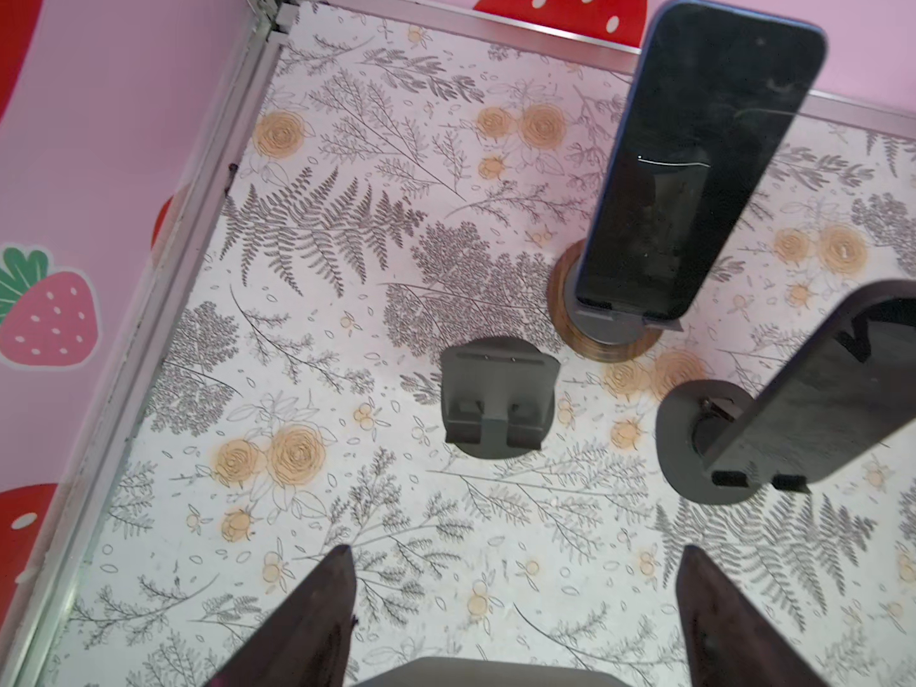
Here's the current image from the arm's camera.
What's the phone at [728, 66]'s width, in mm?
about 70 mm
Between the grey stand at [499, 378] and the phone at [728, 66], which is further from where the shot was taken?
the grey stand
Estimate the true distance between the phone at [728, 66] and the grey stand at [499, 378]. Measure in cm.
about 16.1 cm
